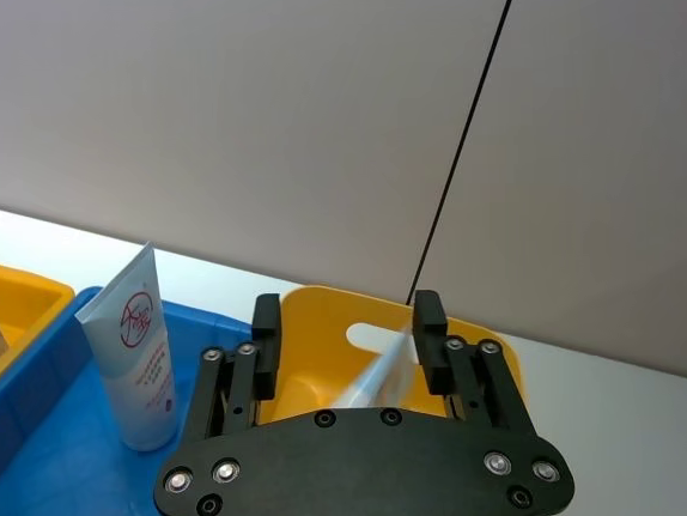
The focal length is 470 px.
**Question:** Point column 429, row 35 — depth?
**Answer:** About 368 mm.

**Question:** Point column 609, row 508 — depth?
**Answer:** About 432 mm.

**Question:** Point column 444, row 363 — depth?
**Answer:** About 156 mm.

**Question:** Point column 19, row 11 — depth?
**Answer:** About 420 mm.

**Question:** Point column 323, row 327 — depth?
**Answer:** About 420 mm.

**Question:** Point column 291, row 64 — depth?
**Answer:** About 398 mm.

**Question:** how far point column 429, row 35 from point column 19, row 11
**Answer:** About 372 mm.

